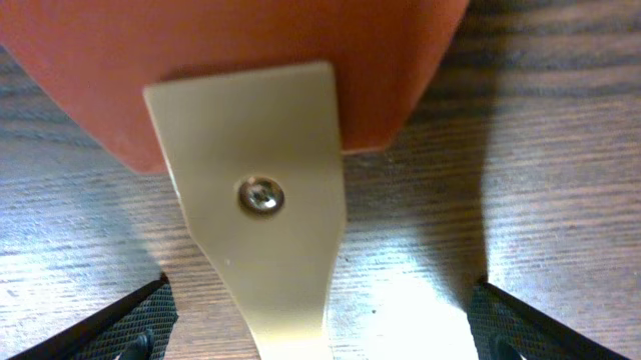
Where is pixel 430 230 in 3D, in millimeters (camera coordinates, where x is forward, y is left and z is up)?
(87, -30, -14)

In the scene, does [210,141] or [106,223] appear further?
[106,223]

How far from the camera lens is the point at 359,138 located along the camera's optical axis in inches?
2.47

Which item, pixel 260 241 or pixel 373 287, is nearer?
pixel 260 241

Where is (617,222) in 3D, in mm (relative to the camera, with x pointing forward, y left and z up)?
(85, -79, -12)

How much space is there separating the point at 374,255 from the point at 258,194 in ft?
0.135

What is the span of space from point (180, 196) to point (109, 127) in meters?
0.019

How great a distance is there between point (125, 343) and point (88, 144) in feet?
0.157

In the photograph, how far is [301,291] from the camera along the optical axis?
76 millimetres

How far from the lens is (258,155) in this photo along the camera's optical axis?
0.062m

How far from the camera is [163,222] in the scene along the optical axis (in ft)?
0.286

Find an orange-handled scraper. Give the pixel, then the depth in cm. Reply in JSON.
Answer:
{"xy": [251, 230], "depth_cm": 6.9}

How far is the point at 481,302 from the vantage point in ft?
0.289

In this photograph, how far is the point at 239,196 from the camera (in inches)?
2.59

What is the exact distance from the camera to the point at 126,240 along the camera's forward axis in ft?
0.294

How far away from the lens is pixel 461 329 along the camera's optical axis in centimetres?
10.1

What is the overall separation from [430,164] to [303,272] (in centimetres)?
4.0
